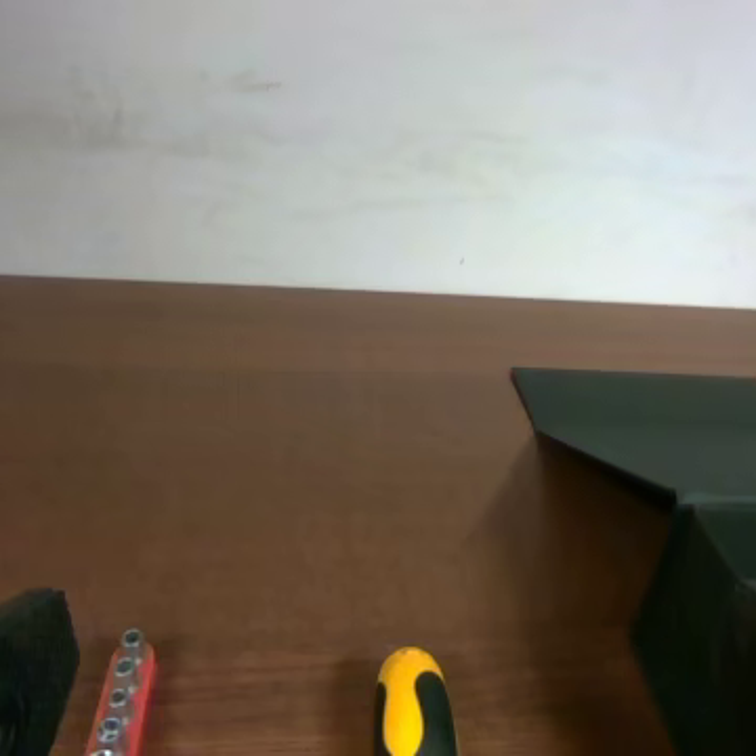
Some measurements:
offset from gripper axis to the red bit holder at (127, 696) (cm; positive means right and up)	[-10.0, -14.1]
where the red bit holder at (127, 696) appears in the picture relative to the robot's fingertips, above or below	below
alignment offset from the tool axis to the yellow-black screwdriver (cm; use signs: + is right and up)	[+0.5, -13.6]
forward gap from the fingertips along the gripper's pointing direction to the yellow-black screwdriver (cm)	8.9
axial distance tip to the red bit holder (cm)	10.1
